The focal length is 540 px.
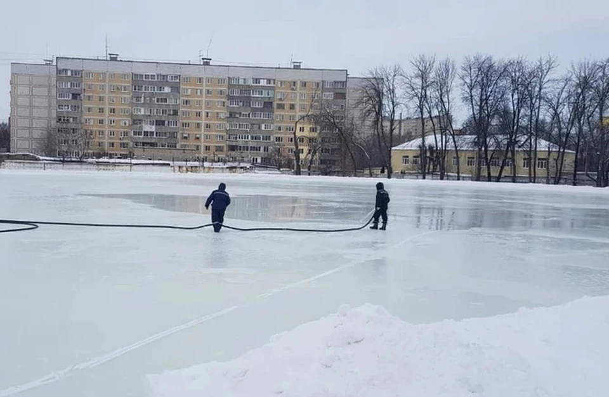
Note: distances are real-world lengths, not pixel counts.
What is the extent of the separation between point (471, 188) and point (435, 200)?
1393cm

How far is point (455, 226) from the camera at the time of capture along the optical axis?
1409 centimetres

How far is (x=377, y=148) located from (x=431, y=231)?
54826 millimetres

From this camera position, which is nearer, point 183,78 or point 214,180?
point 214,180

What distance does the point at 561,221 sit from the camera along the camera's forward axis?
1634 cm

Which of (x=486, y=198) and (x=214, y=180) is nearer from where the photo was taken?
(x=486, y=198)

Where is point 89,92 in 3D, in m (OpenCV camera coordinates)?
(-31.50, -15.59, 78.50)

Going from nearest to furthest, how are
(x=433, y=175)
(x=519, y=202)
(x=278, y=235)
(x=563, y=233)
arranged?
(x=278, y=235)
(x=563, y=233)
(x=519, y=202)
(x=433, y=175)

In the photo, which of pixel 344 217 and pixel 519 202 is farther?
pixel 519 202

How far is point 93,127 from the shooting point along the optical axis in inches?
3125

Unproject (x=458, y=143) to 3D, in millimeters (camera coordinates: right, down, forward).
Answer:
(15739, -5679, 54750)

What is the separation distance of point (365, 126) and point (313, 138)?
731 inches

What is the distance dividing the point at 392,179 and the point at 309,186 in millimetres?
12509

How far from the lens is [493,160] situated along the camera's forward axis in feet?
180

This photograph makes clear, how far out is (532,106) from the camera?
4806cm

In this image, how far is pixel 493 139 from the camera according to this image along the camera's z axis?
4912cm

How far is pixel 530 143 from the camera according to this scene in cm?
4859

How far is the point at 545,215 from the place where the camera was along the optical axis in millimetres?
18094

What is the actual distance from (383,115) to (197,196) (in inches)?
1369

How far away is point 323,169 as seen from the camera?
56.0 metres

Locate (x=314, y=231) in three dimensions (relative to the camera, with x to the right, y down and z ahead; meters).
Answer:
(0.22, 0.74, 12.12)

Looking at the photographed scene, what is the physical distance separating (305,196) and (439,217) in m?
8.01

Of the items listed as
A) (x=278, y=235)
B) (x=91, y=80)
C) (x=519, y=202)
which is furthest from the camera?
(x=91, y=80)
